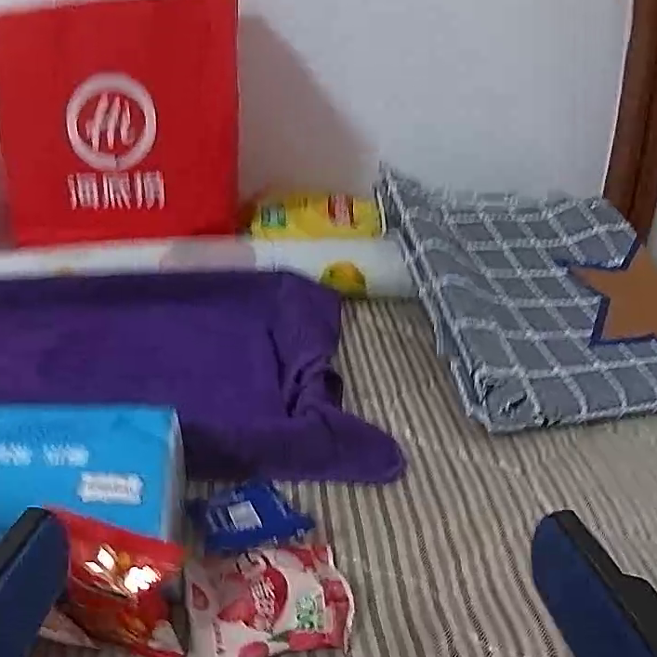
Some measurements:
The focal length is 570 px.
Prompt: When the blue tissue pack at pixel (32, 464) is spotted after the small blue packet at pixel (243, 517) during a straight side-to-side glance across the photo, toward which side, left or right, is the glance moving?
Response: Left.

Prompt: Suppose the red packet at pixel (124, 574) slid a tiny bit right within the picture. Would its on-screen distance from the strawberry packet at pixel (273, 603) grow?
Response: No.

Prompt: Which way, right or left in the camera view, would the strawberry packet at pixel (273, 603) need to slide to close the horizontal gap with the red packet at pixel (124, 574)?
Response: Left.

